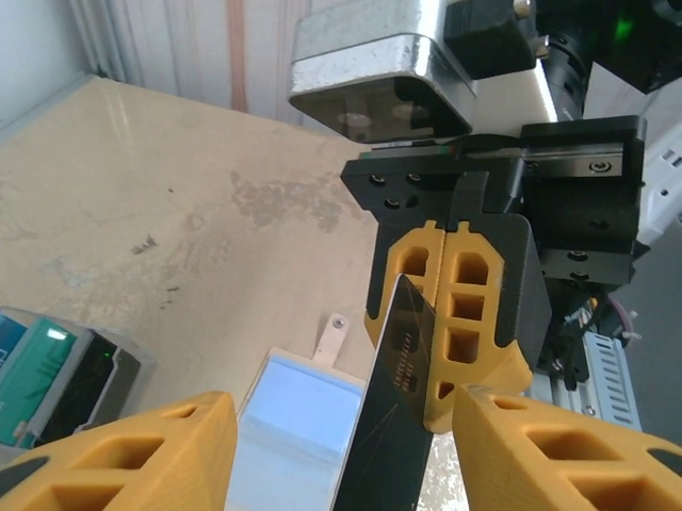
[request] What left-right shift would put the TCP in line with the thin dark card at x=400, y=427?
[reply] right by 1.7 centimeters
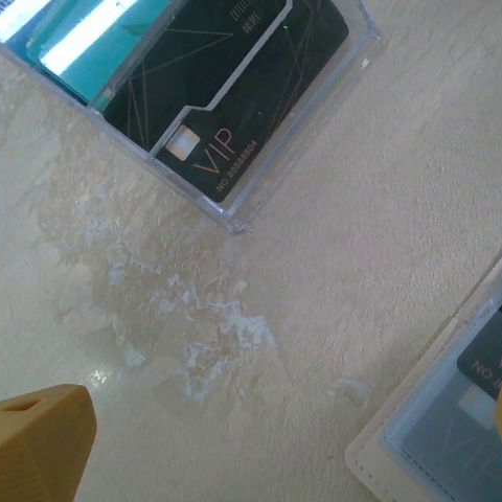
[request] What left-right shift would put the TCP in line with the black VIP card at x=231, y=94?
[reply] left by 2.2 centimeters
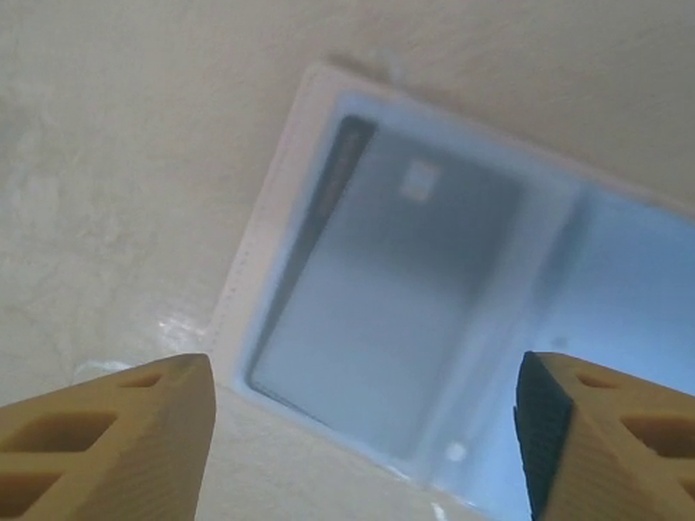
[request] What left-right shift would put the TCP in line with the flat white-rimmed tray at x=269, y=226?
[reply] left by 3.1 centimeters
